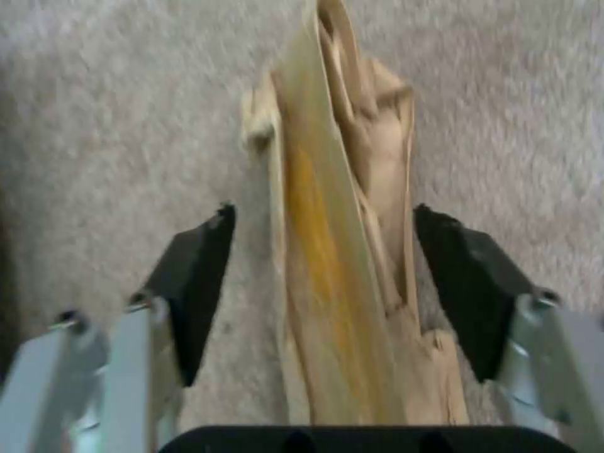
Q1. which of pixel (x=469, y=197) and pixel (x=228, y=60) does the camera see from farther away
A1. pixel (x=228, y=60)

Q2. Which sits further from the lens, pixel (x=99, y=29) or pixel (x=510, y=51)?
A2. pixel (x=99, y=29)

